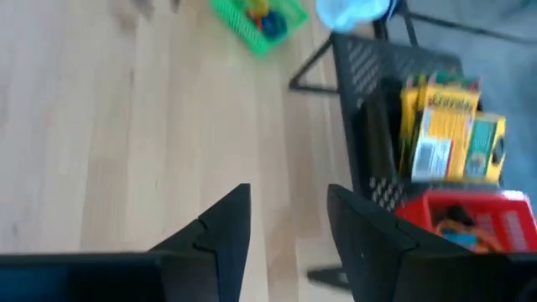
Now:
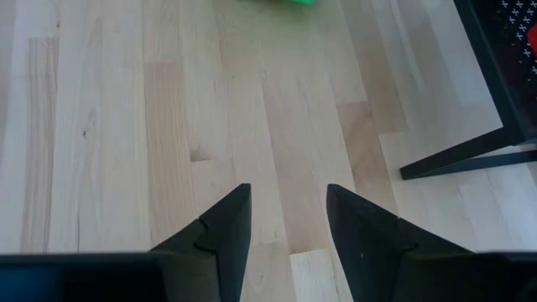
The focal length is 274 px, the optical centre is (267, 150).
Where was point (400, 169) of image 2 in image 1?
[308, 270]
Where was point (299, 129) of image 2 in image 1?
hidden
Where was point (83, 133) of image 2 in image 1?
[14, 231]
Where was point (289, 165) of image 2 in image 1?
hidden
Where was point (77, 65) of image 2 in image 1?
[18, 158]
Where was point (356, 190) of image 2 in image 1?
[267, 289]
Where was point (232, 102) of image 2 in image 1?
[169, 204]
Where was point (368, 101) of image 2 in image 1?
[290, 207]
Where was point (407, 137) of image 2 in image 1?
[318, 240]
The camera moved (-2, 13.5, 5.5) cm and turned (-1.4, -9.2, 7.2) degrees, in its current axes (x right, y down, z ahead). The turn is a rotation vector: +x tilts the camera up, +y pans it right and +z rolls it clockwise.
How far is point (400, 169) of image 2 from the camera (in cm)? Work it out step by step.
Match in image 1: (308, 270)
Lens distortion: small
With the camera's turn undone = (308, 270) rotated by (1.4, 9.2, -7.2) degrees = (369, 258)
Disparity in y = 258 - 169 = 89 px
Pixels from centre = 258 - 150 = 108 px
Depth = (focal length · move down - pixels from centre · move ahead) / disparity = (274 · 13.5 - 108 · 5.5) / 89 = (3699 - 594) / 89 = 3105 / 89 = 34.9 cm
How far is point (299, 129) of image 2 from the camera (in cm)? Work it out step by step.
Match in image 1: hidden, so can't triangulate
Depth ≈ 33.8 cm
